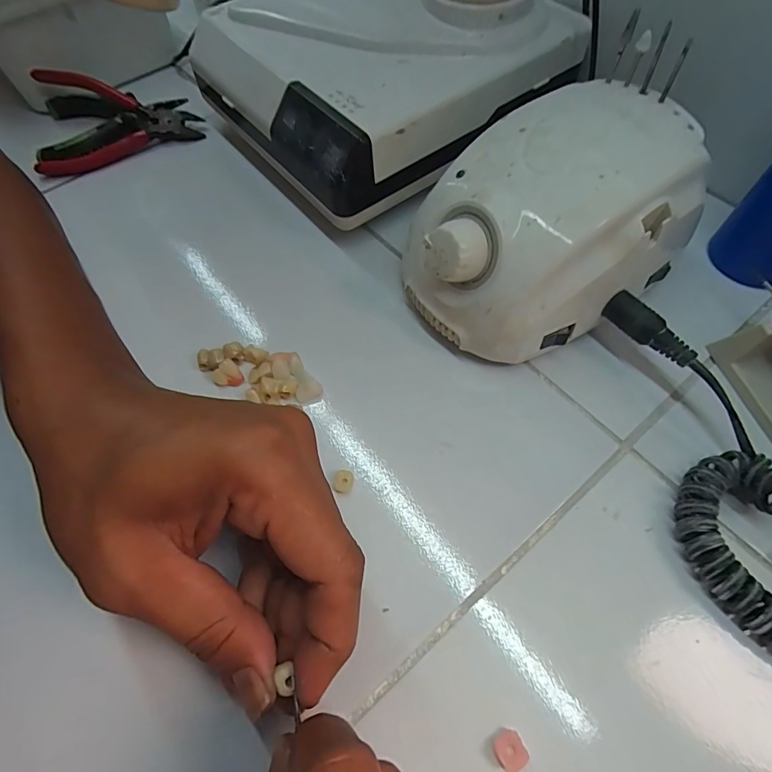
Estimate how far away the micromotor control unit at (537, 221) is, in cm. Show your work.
Endpoints: (421, 316), (695, 119)
Real span ≈ 17.4 cm
Apparent span = sqrt((695 - 421)^2 + (316 - 119)^2) = 337 px
Focal length ≈ 430 px
Depth = focal length * real span / apparent span = 430 * 17.4 / 337 = 22.2 cm
